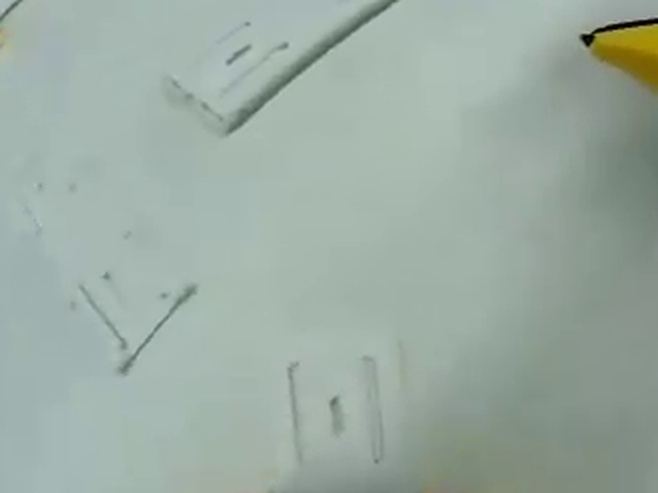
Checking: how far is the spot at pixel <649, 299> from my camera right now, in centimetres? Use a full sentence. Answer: The range from the camera to the spot at pixel <649, 299> is 12.9 centimetres.
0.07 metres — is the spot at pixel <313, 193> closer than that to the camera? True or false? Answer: false
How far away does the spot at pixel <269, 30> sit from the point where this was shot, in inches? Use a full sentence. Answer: The depth of the spot at pixel <269, 30> is 6.8 inches.
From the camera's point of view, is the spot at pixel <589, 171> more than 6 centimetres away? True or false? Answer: true
